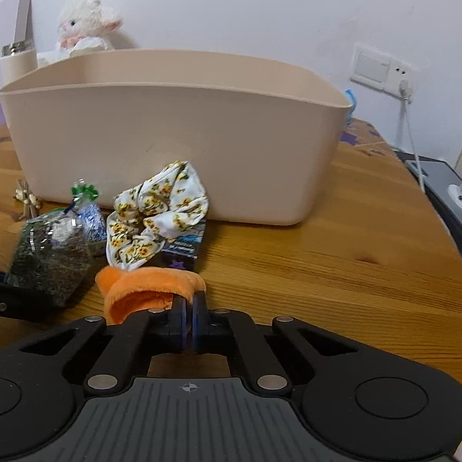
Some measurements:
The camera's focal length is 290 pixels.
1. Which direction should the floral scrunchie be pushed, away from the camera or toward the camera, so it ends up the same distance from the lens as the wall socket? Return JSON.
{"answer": "away from the camera"}
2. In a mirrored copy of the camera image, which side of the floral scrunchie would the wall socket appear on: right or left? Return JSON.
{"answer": "left"}
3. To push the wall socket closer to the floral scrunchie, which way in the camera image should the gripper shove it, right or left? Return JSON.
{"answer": "left"}
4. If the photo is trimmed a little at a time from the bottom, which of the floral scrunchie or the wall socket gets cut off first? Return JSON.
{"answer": "the floral scrunchie"}
